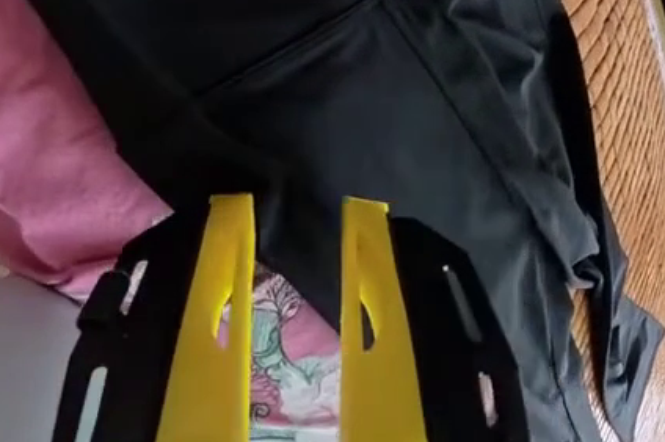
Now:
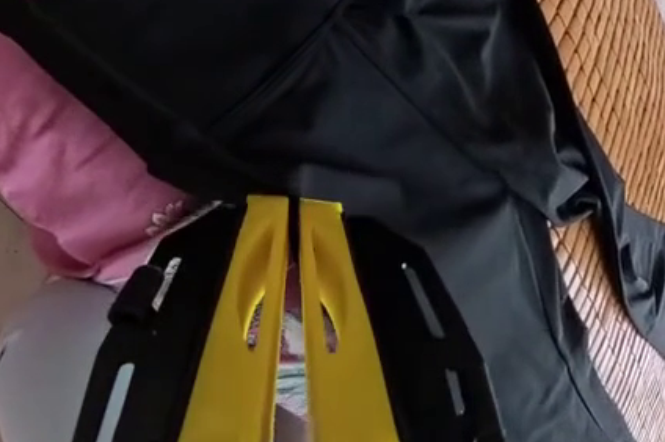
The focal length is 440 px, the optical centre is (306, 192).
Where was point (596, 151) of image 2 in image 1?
[608, 222]
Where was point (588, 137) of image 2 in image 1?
[604, 206]
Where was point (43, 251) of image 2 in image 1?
out of view
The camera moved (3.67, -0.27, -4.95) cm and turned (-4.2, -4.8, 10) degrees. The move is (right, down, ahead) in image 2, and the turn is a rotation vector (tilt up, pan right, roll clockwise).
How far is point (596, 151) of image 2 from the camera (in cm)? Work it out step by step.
Match in image 1: (608, 222)
Lens distortion: too large to triangulate
Depth by eye ≈ 42.5 cm
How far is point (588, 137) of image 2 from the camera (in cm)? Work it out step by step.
Match in image 1: (604, 206)
Lens distortion: too large to triangulate
Depth by eye ≈ 42.0 cm
